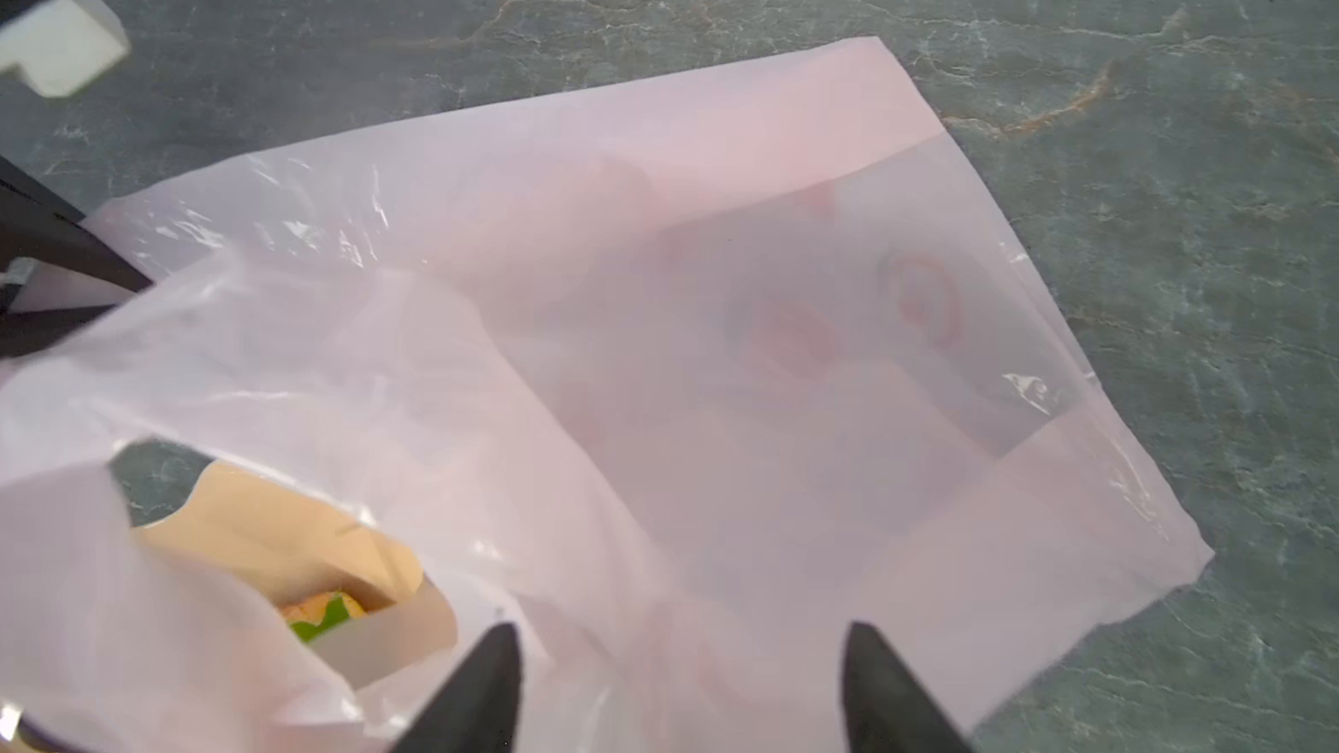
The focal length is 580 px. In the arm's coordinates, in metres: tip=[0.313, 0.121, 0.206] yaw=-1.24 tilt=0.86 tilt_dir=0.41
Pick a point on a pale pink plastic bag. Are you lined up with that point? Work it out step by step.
Pale pink plastic bag: at (764, 357)
Where the gripper would land if lowered vertically: (712, 618)
Offset right in the picture ≈ 0.030 m
Offset up in the picture ≈ 0.115 m
Picture right, in the arm's axes = (cos(yaw), sin(yaw)) = (cos(-1.24), sin(-1.24)) = (0.325, -0.946)
Picture up, in the arm's axes = (-sin(yaw), cos(yaw)) = (0.946, 0.325)
Move = offset right * picture right + offset up * picture up = 0.030 * (0.325, -0.946) + 0.115 * (0.946, 0.325) = (0.119, 0.009) m
New position = tip + move = (0.313, 0.121) + (0.119, 0.009) = (0.432, 0.130) m
Length of the move = sqrt(0.119^2 + 0.009^2) = 0.119 m
Lined up (within 0.02 m)? 0.119 >= 0.02, so no
